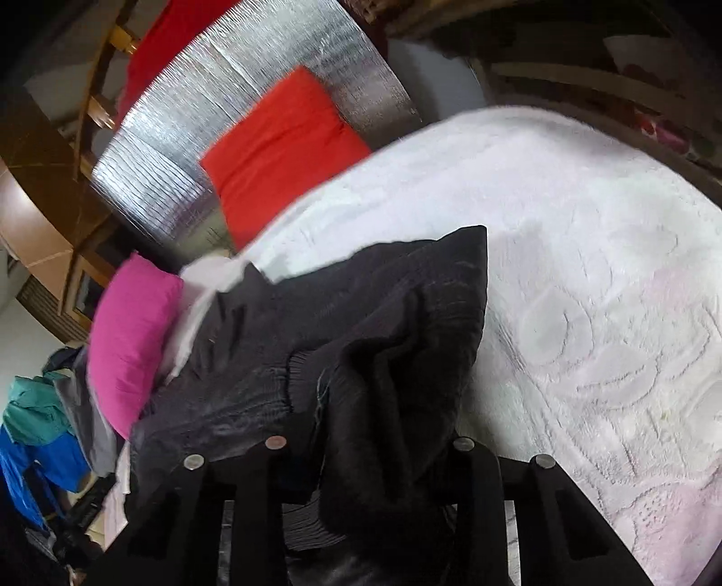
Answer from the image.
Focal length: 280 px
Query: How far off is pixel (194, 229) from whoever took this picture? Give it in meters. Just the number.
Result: 0.814
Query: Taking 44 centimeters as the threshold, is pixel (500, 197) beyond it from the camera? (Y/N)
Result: N.
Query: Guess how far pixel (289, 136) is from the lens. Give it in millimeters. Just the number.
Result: 541
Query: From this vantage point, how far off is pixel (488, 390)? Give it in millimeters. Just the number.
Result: 133
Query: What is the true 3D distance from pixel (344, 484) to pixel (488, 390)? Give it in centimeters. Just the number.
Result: 9.3
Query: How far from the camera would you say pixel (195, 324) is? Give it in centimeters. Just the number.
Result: 43.1
